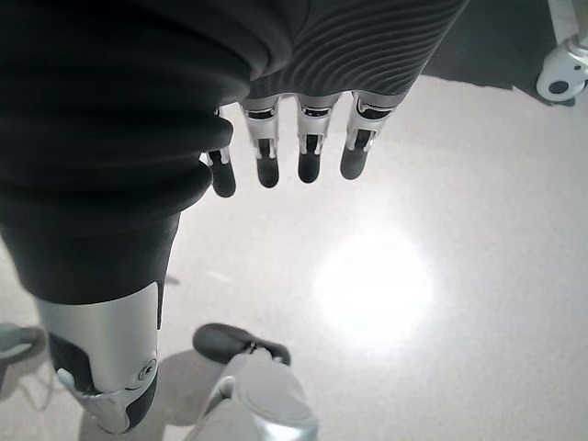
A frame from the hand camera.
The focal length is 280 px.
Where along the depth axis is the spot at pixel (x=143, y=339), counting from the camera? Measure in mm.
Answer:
About 70 mm from the camera.
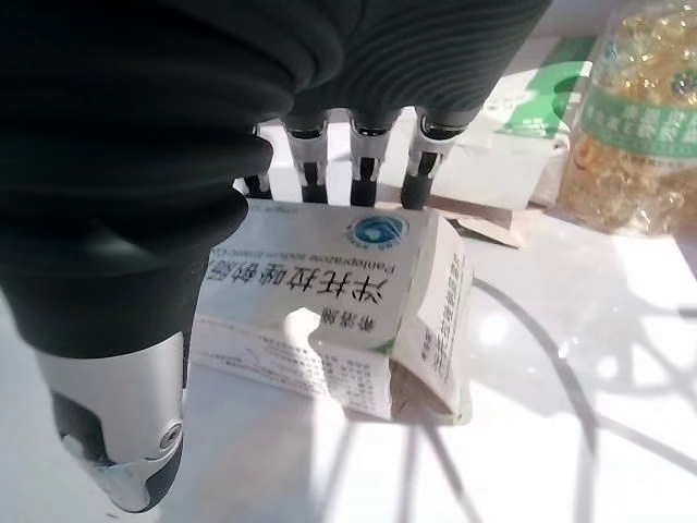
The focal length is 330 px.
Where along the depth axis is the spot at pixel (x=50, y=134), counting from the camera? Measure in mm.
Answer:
About 34 mm from the camera.
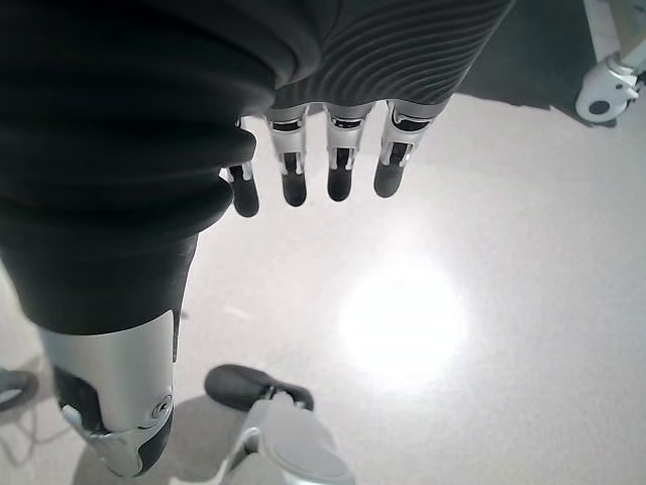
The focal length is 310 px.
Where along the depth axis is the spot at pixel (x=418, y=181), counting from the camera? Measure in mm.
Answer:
About 614 mm from the camera.
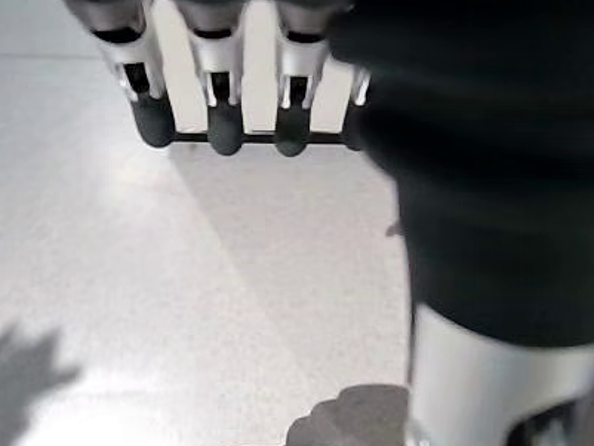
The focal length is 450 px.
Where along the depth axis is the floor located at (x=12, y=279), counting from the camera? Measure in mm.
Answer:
About 554 mm from the camera.
